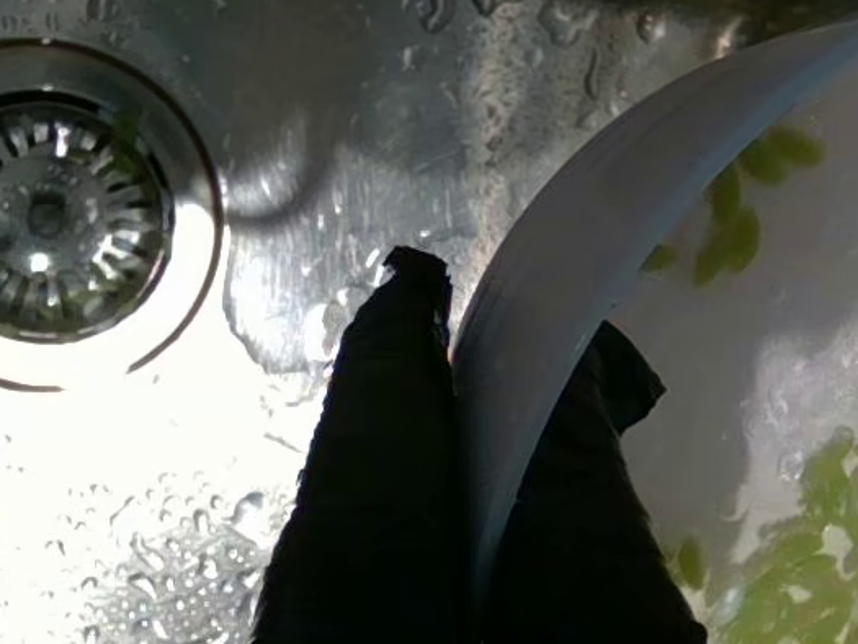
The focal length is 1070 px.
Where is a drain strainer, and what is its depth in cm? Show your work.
Location: (40, 188)
Edges: (30, 43), (47, 388)
Size in pixels = √((47 − 30)² + (388 − 43)²) = 345 px
Actual size ≈ 11.4 cm
Depth = focal length × actual size / size in pixels = 1070 × 11.4 / 345 = 35.4 cm
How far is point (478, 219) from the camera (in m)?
0.376
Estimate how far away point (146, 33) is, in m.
0.341
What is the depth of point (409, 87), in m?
0.360
